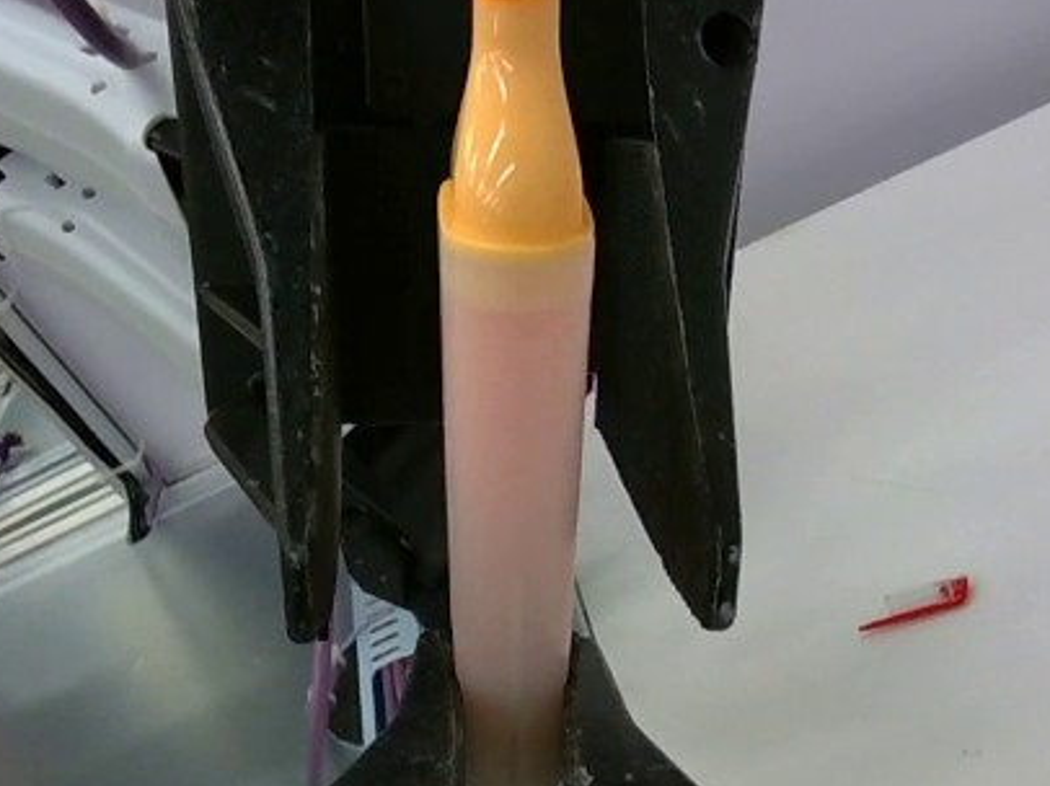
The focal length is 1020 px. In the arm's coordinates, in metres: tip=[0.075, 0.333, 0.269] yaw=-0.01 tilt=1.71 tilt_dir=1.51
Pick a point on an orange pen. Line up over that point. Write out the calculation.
Orange pen: pixel (515, 223)
Going straight down, the gripper lands at: (522, 666)
Gap right in the image ≈ 0.028 m
Gap up in the image ≈ -0.011 m (measured parallel to the ground, though from here the point appears above the landing spot)
Image right, in the arm's axes = (cos(yaw), sin(yaw)) = (cos(-0.01), sin(-0.01)) = (1.000, -0.010)
Image up, in the arm's axes = (-sin(yaw), cos(yaw)) = (0.010, 1.000)
Move = gap right · image right + gap up · image up = 0.028 · (1.000, -0.010) + (-0.011) · (0.010, 1.000) = (0.028, -0.011) m
Goal = tip + move = (0.075, 0.333) + (0.028, -0.011) = (0.103, 0.322) m
Distance to move = √(0.028² + (-0.011)²) = 0.030 m
Lined up before moving (within 0.02 m)? 0.030 ≥ 0.02, so no
